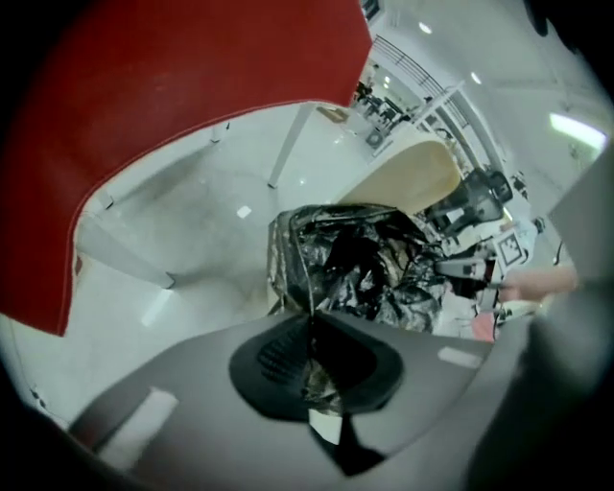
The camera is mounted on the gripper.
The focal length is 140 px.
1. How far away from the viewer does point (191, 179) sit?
Around 567 millimeters.
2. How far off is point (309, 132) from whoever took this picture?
Around 1387 millimeters.
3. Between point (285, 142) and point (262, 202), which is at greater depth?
Point (262, 202).
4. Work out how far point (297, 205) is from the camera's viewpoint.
Around 832 millimeters.
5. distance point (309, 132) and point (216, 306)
Around 1760 millimeters.
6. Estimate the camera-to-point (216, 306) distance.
Around 446 millimeters.
